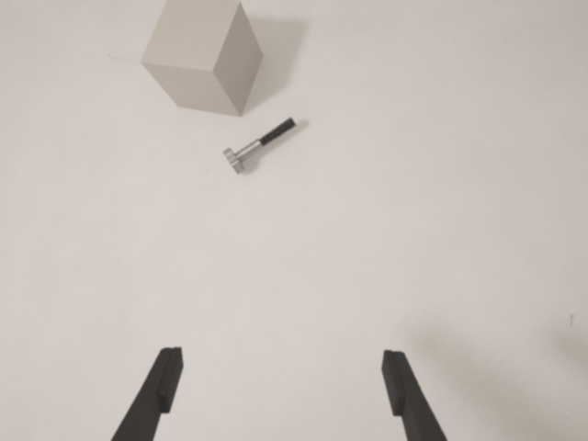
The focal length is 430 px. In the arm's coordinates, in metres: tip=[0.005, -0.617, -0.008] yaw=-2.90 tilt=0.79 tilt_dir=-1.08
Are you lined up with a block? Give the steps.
Block: at (204, 55)
Spot straight below the gripper: (326, 359)
Error right in the image ≈ -0.051 m
Error up in the image ≈ 0.138 m
Image right, in the arm's axes = (cos(yaw), sin(yaw)) = (cos(-2.90), sin(-2.90)) = (-0.971, -0.239)
Image up, in the arm's axes = (-sin(yaw), cos(yaw)) = (0.239, -0.971)
Move = error right × image right + error up × image up = -0.051 × (-0.971, -0.239) + 0.138 × (0.239, -0.971) = (0.083, -0.122) m
New position = tip + move = (0.005, -0.617) + (0.083, -0.122) = (0.088, -0.739) m
Distance to move = √(0.083² + (-0.122)²) = 0.148 m
Lined up (within 0.02 m)? 0.148 ≥ 0.02, so no
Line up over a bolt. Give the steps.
Bolt: at (256, 145)
Spot straight below the gripper: (326, 359)
Error right in the image ≈ -0.034 m
Error up in the image ≈ 0.105 m
Image right, in the arm's axes = (cos(yaw), sin(yaw)) = (cos(-2.90), sin(-2.90)) = (-0.971, -0.239)
Image up, in the arm's axes = (-sin(yaw), cos(yaw)) = (0.239, -0.971)
Move = error right × image right + error up × image up = -0.034 × (-0.971, -0.239) + 0.105 × (0.239, -0.971) = (0.058, -0.094) m
New position = tip + move = (0.005, -0.617) + (0.058, -0.094) = (0.063, -0.711) m
Distance to move = √(0.058² + (-0.094)²) = 0.110 m
Lined up to begin with (within 0.02 m)? 0.110 ≥ 0.02, so no
